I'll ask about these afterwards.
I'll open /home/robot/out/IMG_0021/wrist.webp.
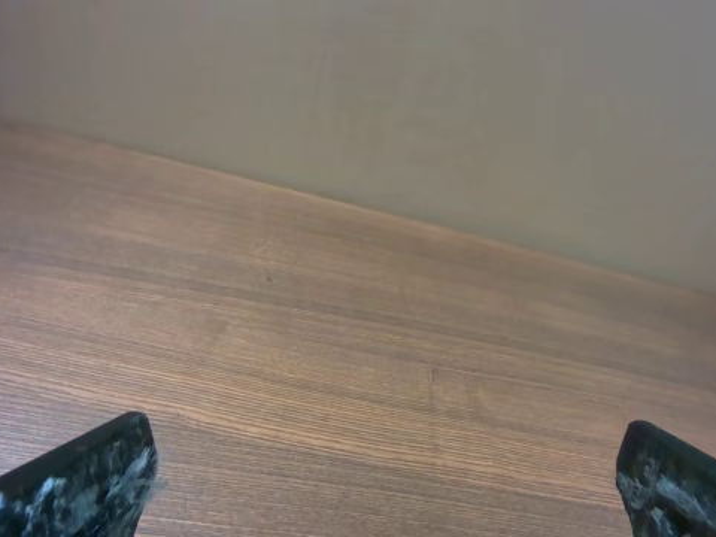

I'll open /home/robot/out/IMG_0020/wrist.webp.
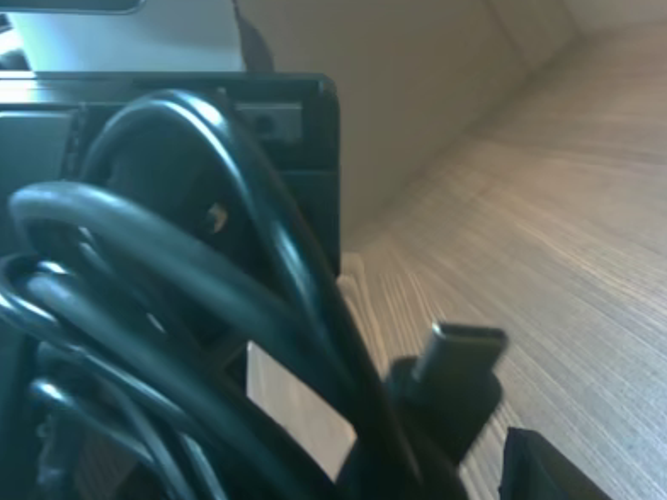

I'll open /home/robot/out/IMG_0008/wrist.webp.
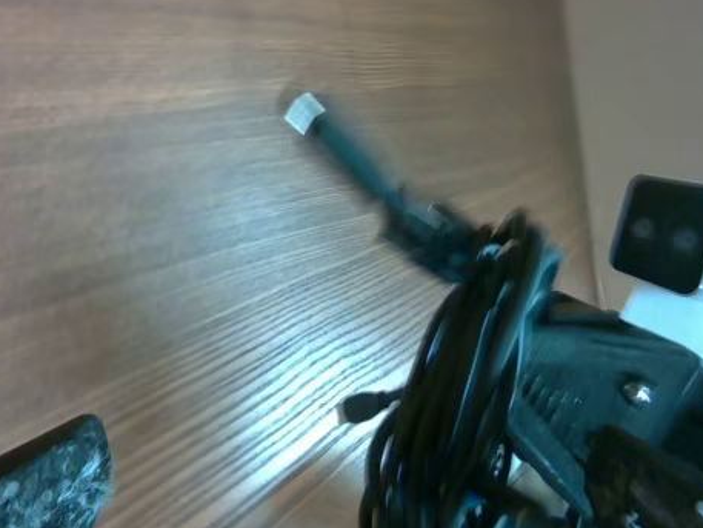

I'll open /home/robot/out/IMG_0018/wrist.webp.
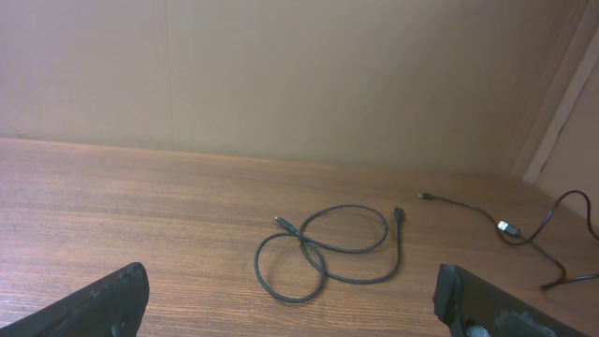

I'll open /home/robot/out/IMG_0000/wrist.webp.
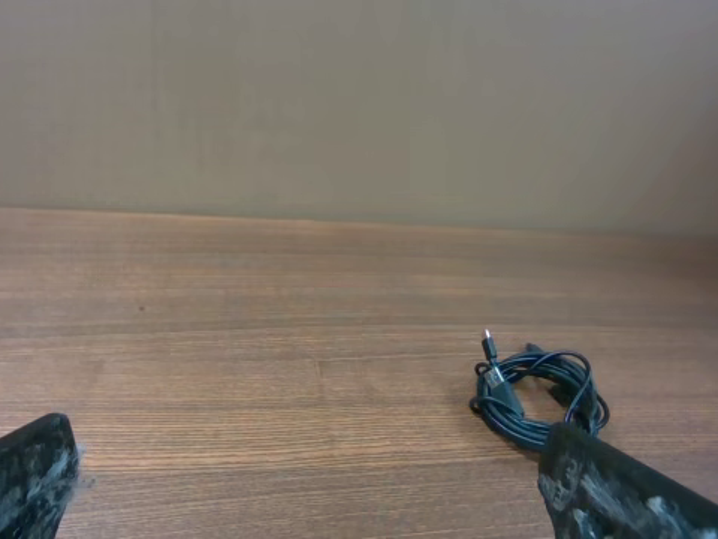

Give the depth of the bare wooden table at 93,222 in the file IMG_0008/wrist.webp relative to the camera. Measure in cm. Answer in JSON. {"estimate_cm": 24.6}
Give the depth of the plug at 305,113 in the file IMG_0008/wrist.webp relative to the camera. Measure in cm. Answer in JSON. {"estimate_cm": 34.8}
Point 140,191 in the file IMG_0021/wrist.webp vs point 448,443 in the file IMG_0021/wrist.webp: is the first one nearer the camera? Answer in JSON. {"estimate": false}
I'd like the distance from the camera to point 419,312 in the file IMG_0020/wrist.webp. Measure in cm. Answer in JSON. {"estimate_cm": 62.1}
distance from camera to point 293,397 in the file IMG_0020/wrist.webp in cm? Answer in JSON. {"estimate_cm": 68.7}
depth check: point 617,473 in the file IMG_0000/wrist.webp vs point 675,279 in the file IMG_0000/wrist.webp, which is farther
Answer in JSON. {"estimate": "point 675,279 in the file IMG_0000/wrist.webp"}
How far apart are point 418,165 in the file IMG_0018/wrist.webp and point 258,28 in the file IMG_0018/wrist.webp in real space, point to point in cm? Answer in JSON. {"estimate_cm": 43.0}
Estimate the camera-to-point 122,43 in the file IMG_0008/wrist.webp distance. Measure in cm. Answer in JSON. {"estimate_cm": 25.8}
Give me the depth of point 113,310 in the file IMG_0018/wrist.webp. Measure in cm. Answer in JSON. {"estimate_cm": 7.7}
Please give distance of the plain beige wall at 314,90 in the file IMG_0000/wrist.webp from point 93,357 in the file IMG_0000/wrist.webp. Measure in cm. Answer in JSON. {"estimate_cm": 38.7}
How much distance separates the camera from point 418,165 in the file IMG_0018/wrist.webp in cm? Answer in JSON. {"estimate_cm": 65.9}
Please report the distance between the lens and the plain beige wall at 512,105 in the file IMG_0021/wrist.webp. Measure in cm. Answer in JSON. {"estimate_cm": 56.4}
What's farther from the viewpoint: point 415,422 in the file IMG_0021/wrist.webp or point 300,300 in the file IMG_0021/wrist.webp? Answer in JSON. {"estimate": "point 300,300 in the file IMG_0021/wrist.webp"}
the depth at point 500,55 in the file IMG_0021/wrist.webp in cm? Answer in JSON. {"estimate_cm": 53.9}
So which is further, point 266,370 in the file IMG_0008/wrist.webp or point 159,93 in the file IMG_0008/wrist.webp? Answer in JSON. {"estimate": "point 266,370 in the file IMG_0008/wrist.webp"}
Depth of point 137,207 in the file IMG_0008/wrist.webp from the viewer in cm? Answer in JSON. {"estimate_cm": 26.2}
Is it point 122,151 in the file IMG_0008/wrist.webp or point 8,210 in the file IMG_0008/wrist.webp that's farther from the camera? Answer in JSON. {"estimate": "point 122,151 in the file IMG_0008/wrist.webp"}
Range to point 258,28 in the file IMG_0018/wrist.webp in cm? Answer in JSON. {"estimate_cm": 54.4}
